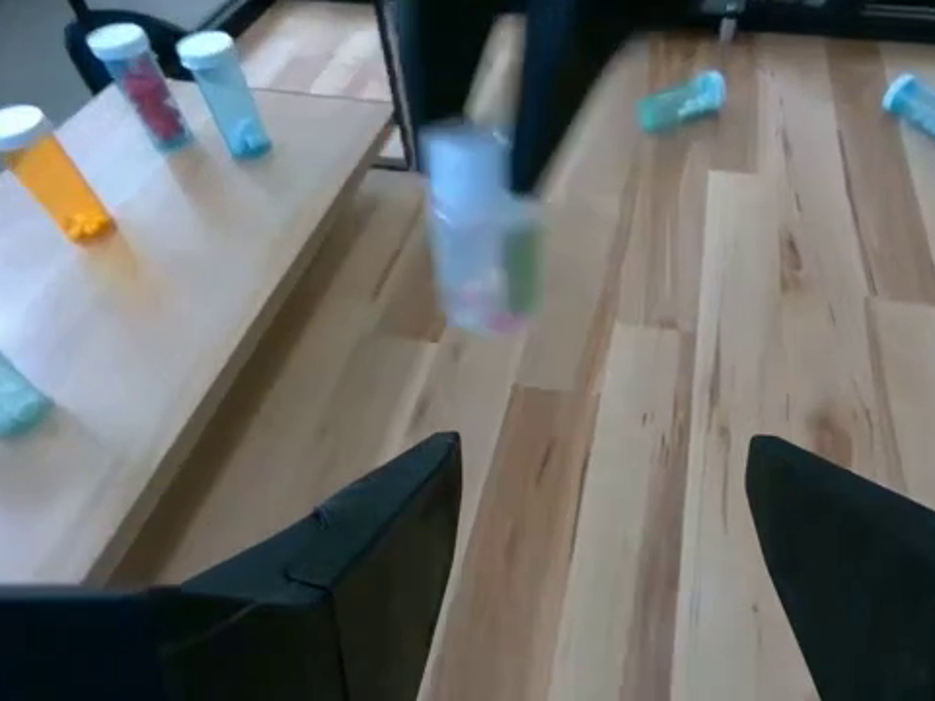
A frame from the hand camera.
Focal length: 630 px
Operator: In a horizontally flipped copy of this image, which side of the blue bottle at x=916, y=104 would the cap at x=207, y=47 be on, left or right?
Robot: Right
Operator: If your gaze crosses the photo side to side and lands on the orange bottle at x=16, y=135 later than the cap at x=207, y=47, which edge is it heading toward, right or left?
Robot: Left
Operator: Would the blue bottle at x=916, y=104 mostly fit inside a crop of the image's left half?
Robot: No
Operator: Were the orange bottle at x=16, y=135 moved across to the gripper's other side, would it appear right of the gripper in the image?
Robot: Yes
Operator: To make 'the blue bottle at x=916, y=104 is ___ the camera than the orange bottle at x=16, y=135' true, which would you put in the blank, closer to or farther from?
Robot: Farther from
